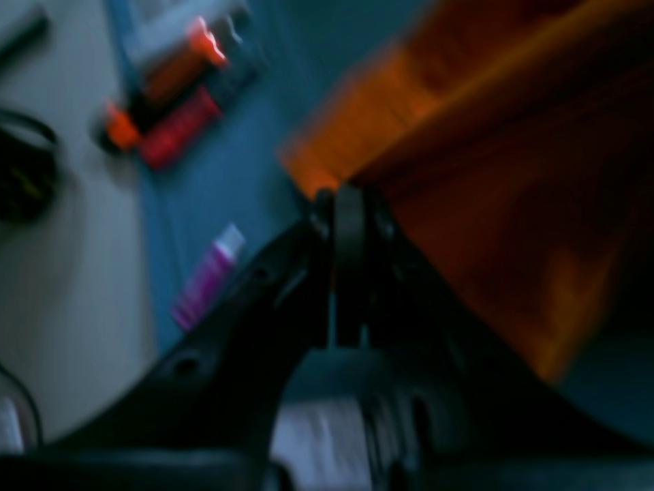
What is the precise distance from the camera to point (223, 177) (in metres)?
0.300

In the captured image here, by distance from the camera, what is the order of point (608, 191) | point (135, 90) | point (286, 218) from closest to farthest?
point (608, 191), point (286, 218), point (135, 90)

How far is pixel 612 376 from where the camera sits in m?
0.179

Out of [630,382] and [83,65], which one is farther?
[83,65]

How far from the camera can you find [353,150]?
0.233m

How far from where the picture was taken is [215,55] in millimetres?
317

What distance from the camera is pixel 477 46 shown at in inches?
8.44

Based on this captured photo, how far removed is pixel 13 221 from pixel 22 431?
20.8cm

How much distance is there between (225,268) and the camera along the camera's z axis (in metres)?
0.284

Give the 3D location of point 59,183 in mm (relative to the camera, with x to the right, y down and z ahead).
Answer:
(-266, -61, 384)

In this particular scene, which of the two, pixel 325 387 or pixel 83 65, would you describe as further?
pixel 83 65

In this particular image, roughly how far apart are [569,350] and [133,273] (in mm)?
324

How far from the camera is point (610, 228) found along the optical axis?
17.2 centimetres

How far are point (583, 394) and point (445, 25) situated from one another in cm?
22.2

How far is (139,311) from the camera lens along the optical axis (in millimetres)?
316

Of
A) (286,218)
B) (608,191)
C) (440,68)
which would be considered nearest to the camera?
(608,191)

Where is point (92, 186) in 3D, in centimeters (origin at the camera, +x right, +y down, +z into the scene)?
(-22.1, -5.6, 36.3)

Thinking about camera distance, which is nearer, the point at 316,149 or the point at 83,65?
the point at 316,149

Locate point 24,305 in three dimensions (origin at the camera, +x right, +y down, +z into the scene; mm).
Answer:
(-299, 59, 381)

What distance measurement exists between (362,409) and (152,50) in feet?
1.144

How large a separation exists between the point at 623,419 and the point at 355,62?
269mm

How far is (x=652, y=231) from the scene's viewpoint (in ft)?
0.549

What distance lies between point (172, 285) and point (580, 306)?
0.281 meters
